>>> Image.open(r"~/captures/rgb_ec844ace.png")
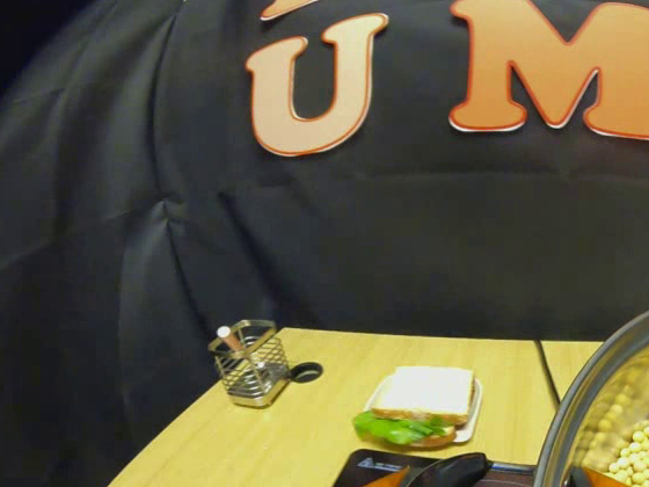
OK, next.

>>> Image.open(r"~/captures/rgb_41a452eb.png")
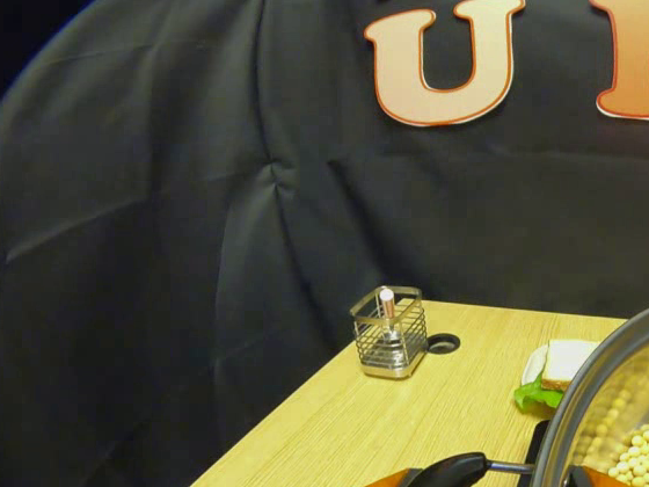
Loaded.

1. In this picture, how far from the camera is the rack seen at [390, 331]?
It's about 410 mm away.
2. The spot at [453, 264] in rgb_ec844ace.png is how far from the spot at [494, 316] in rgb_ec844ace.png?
It's about 123 mm.
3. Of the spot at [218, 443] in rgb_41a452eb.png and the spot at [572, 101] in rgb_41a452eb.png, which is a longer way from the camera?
The spot at [218, 443] in rgb_41a452eb.png, I'd say.
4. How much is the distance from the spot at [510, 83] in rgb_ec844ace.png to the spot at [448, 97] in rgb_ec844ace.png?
Somewhere around 93 mm.
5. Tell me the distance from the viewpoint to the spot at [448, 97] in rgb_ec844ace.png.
Around 491 mm.
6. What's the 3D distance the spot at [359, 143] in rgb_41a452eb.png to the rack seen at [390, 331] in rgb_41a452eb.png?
It's about 434 mm.
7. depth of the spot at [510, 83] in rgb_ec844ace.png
About 436 mm.
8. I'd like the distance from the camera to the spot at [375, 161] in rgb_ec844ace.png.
Estimated at 575 mm.
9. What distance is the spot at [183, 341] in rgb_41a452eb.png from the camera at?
Depth: 633 mm.
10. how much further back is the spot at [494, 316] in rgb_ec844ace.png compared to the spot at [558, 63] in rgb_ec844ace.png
Approximately 152 mm.
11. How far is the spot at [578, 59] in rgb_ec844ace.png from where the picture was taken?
Around 372 mm.
